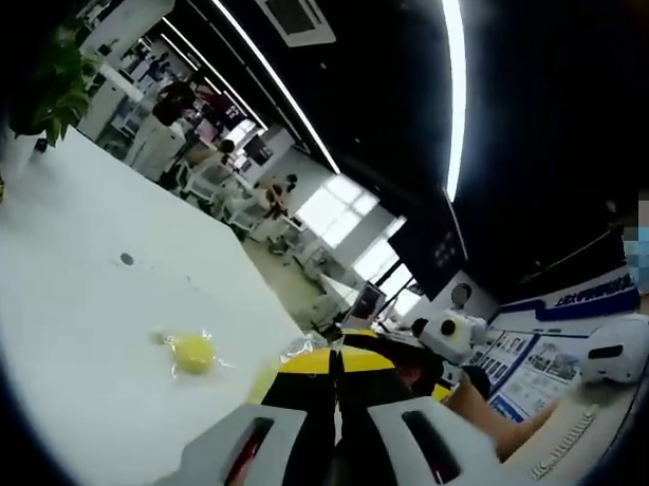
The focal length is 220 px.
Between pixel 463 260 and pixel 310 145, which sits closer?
pixel 463 260

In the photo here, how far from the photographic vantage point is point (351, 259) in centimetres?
529.9

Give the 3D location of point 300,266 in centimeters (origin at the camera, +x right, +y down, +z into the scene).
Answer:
(-59.6, 59.2, 556.5)

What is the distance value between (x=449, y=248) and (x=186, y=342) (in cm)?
114.0

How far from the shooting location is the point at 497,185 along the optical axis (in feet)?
6.731

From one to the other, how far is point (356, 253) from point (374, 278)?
75.9cm

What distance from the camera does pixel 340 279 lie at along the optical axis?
502.5cm

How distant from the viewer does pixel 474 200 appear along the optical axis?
2.640m

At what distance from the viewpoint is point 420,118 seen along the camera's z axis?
93.44 inches

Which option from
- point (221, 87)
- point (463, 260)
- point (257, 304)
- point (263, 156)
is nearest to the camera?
point (257, 304)

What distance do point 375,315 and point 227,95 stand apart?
3.345 metres

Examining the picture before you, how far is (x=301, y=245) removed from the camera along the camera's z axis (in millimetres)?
5080

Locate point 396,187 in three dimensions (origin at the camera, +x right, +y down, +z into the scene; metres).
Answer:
(1.506, -1.165, 4.415)

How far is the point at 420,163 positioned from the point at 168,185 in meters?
3.879

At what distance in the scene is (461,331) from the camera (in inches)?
9.55

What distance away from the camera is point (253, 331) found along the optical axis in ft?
2.088

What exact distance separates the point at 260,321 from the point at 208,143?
10.321 ft

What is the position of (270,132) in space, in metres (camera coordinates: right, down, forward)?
(-1.630, -3.246, 5.904)

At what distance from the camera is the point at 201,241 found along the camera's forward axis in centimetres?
83.4

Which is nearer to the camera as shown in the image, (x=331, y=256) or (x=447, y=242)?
(x=447, y=242)

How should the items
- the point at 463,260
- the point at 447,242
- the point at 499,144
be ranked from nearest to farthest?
the point at 447,242, the point at 463,260, the point at 499,144

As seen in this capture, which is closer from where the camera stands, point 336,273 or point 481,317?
point 481,317

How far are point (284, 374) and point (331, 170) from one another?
659.4 cm
